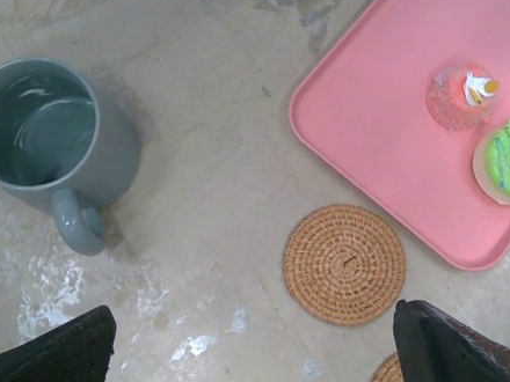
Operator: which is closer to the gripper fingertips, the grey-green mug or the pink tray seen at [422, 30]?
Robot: grey-green mug
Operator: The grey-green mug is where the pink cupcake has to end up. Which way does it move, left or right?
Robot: left
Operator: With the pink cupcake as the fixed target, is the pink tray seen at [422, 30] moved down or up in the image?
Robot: down
